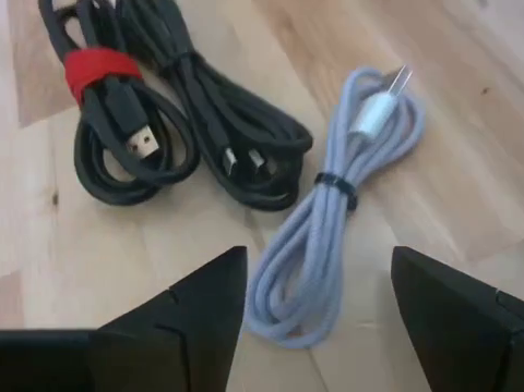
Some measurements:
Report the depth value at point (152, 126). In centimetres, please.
Its depth is about 15 cm.
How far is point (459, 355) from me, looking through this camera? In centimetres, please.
Roughly 7 cm.
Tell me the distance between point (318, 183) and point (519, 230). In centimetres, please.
About 7 cm, straight-line.
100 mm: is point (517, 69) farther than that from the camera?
yes
